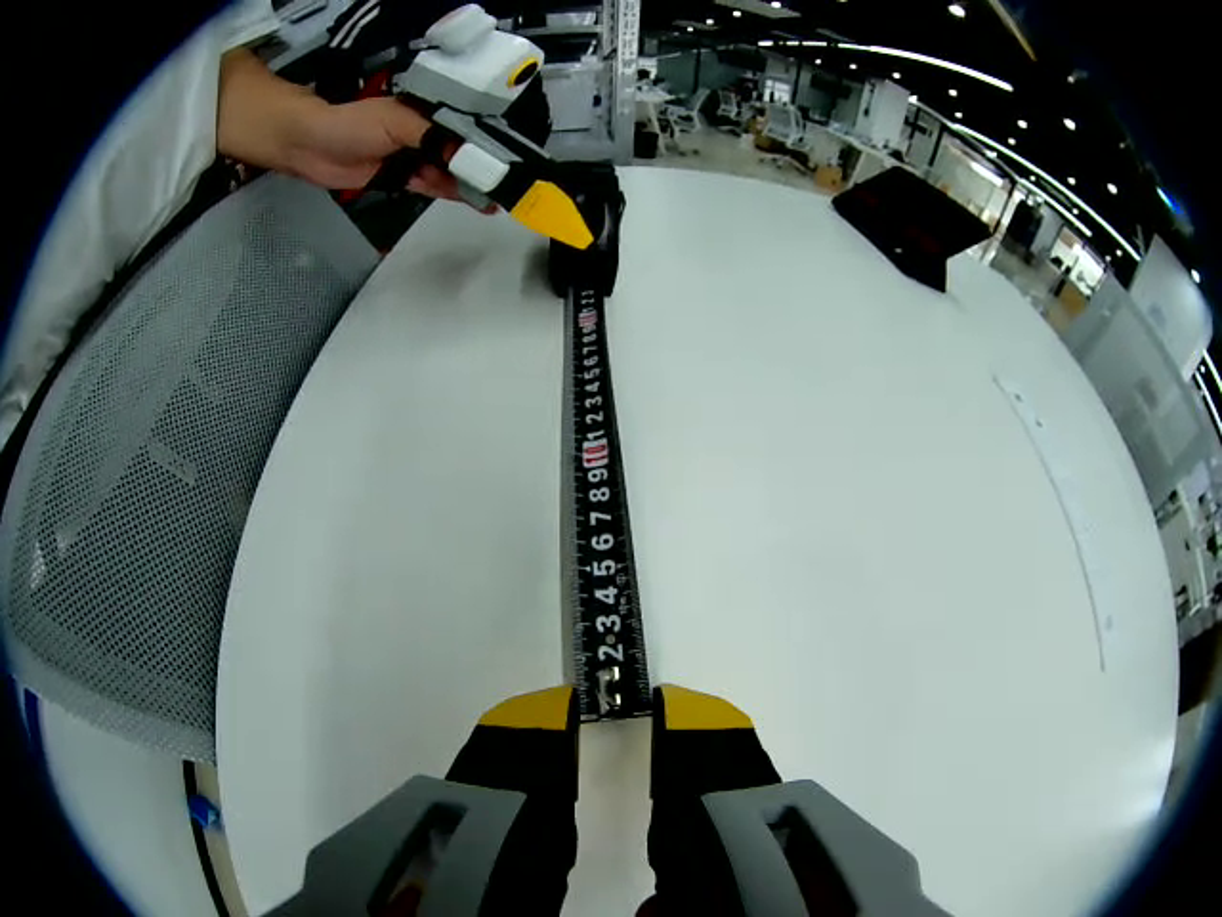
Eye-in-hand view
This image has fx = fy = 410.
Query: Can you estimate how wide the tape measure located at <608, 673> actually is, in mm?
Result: Approx. 25 mm.
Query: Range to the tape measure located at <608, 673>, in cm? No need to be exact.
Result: Approx. 12 cm.
